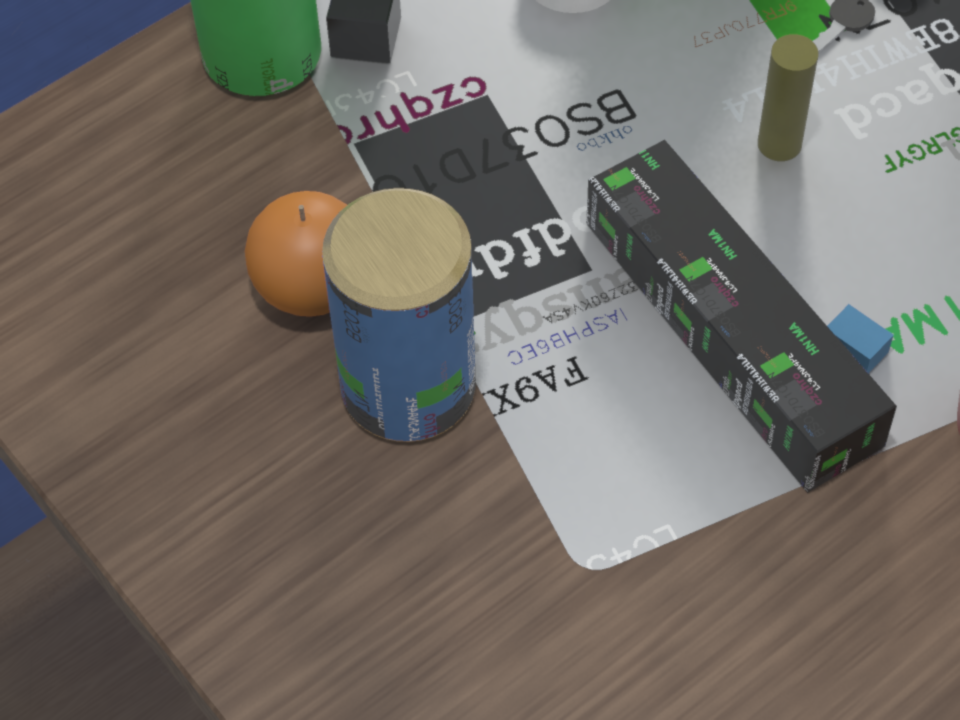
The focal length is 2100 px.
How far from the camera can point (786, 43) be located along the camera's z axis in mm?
1050

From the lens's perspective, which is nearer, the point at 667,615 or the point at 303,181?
the point at 667,615

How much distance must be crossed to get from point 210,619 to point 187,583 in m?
0.022

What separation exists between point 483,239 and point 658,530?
0.188 metres

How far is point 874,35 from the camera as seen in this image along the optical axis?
1.147 metres

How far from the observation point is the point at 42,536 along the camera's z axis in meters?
2.015

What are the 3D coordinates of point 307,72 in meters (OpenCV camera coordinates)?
(-0.093, -0.154, 1.128)

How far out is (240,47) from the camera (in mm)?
1092

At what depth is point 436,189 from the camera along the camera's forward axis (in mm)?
1096

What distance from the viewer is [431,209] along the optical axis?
93.7cm

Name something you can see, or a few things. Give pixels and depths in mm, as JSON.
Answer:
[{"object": "block", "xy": [363, 29], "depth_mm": 1121}, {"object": "key", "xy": [846, 19], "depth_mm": 1150}]

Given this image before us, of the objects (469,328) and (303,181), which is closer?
(469,328)

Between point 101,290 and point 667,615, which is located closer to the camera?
point 667,615

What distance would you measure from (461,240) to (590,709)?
0.712 ft

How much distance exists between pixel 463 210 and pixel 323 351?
11.0cm

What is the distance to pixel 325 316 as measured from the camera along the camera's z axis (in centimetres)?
105.4

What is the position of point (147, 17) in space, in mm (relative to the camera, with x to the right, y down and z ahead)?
(-258, -266, 1628)

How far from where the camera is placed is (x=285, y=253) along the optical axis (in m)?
1.011
